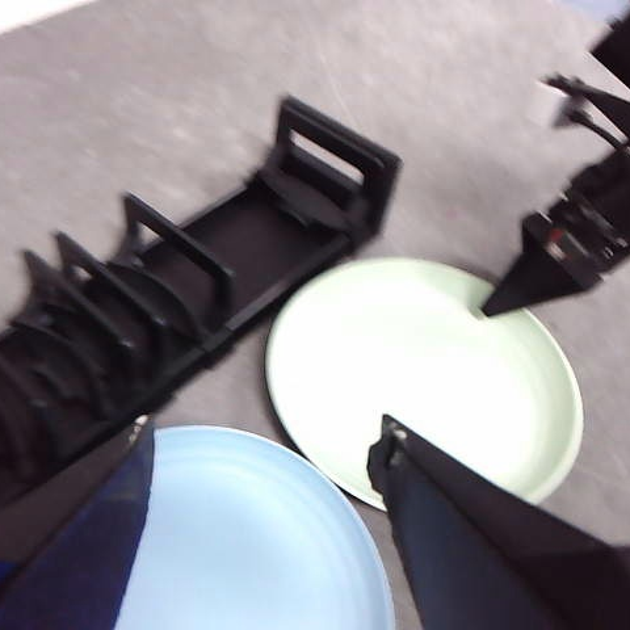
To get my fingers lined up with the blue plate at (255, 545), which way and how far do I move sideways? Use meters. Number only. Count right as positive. -0.007
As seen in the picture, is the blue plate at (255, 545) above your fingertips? no
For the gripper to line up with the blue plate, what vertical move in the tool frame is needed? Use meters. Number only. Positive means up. -0.169
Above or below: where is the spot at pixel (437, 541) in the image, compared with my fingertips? below
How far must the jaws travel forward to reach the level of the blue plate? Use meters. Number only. 0.157
